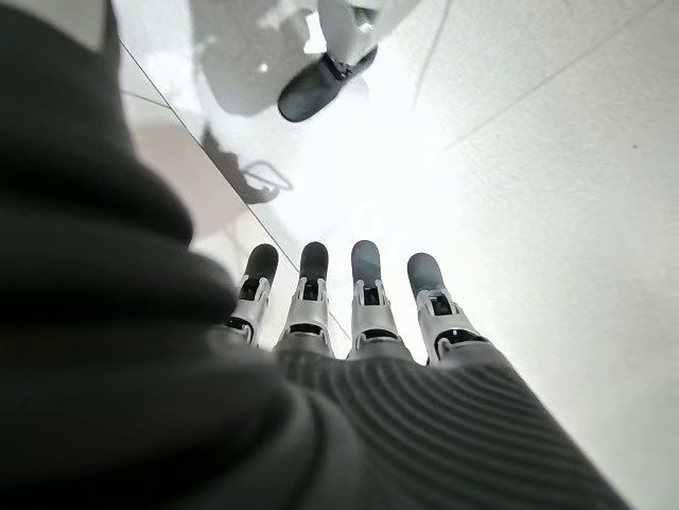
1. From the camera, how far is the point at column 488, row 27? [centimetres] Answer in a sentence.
Seen from the camera, the point at column 488, row 27 lies at a depth of 49.3 centimetres.
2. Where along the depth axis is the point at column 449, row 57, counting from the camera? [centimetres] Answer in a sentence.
The point at column 449, row 57 is at a depth of 50.4 centimetres.
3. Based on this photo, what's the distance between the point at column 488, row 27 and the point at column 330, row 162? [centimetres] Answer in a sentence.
distance from the point at column 488, row 27 to the point at column 330, row 162 is roughly 32.1 centimetres
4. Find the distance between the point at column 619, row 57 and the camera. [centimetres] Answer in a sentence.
Seen from the camera, the point at column 619, row 57 lies at a depth of 50.3 centimetres.
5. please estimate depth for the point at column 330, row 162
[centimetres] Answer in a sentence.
The point at column 330, row 162 lies at roughly 54.4 centimetres from the camera.
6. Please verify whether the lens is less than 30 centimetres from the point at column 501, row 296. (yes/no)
no
